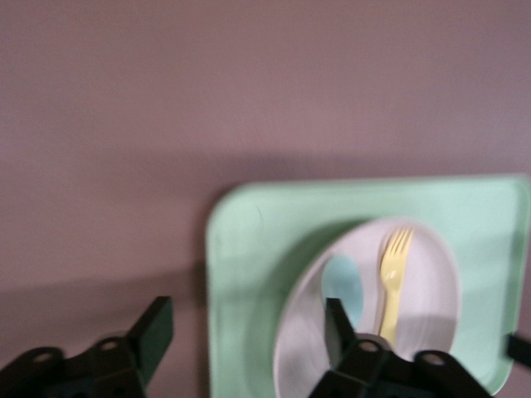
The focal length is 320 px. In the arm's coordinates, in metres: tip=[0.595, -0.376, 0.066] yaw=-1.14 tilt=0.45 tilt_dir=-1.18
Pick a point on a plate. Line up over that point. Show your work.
Plate: pixel (430, 300)
Spot straight below the gripper: (214, 286)
Error right in the image ≈ 0.207 m
Error up in the image ≈ -0.049 m
Image right, in the arm's axes = (cos(yaw), sin(yaw)) = (cos(-1.14), sin(-1.14)) = (0.418, -0.909)
Image up, in the arm's axes = (-sin(yaw), cos(yaw)) = (0.909, 0.418)
Move = error right × image right + error up × image up = 0.207 × (0.418, -0.909) + (-0.049) × (0.909, 0.418) = (0.042, -0.209) m
Goal = tip + move = (0.595, -0.376) + (0.042, -0.209) = (0.637, -0.585) m
Length of the move = √(0.042² + (-0.209)²) = 0.213 m
Lined up already (within 0.02 m)? 0.213 ≥ 0.02, so no
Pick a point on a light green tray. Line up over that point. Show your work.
Light green tray: pixel (268, 228)
Spot straight below the gripper: (214, 286)
Error right in the image ≈ 0.042 m
Error up in the image ≈ 0.037 m
Image right, in the arm's axes = (cos(yaw), sin(yaw)) = (cos(-1.14), sin(-1.14)) = (0.418, -0.909)
Image up, in the arm's axes = (-sin(yaw), cos(yaw)) = (0.909, 0.418)
Move = error right × image right + error up × image up = 0.042 × (0.418, -0.909) + 0.037 × (0.909, 0.418) = (0.051, -0.023) m
Goal = tip + move = (0.595, -0.376) + (0.051, -0.023) = (0.646, -0.399) m
Length of the move = √(0.051² + (-0.023)²) = 0.056 m
Lined up already (within 0.02 m)? 0.056 ≥ 0.02, so no
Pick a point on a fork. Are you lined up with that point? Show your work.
Fork: pixel (397, 248)
Spot straight below the gripper: (214, 286)
Error right in the image ≈ 0.156 m
Error up in the image ≈ 0.010 m
Image right, in the arm's axes = (cos(yaw), sin(yaw)) = (cos(-1.14), sin(-1.14)) = (0.418, -0.909)
Image up, in the arm's axes = (-sin(yaw), cos(yaw)) = (0.909, 0.418)
Move = error right × image right + error up × image up = 0.156 × (0.418, -0.909) + 0.010 × (0.909, 0.418) = (0.074, -0.138) m
Goal = tip + move = (0.595, -0.376) + (0.074, -0.138) = (0.669, -0.514) m
Length of the move = √(0.074² + (-0.138)²) = 0.157 m
Lined up (within 0.02 m)? 0.157 ≥ 0.02, so no
